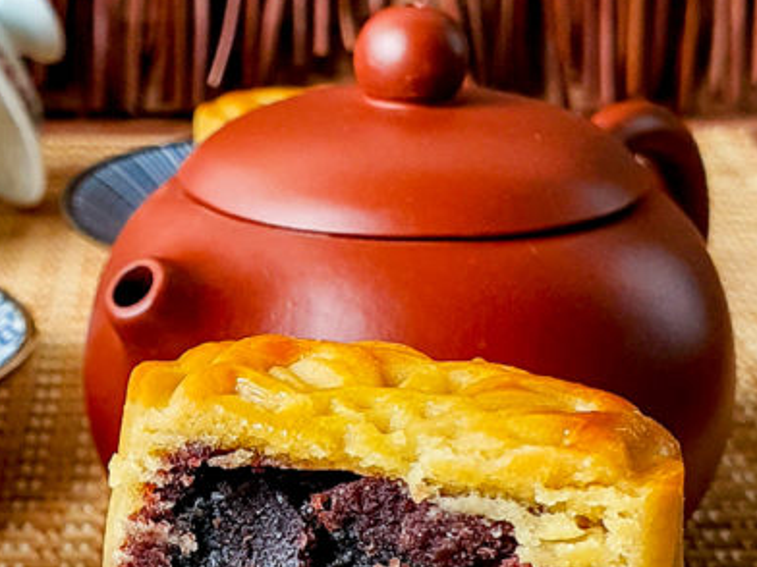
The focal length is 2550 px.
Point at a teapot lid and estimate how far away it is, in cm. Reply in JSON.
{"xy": [416, 151], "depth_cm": 36.4}
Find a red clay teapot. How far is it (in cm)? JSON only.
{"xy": [433, 238], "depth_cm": 35.8}
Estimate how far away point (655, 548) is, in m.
0.281
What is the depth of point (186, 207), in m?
0.380
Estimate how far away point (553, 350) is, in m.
0.358
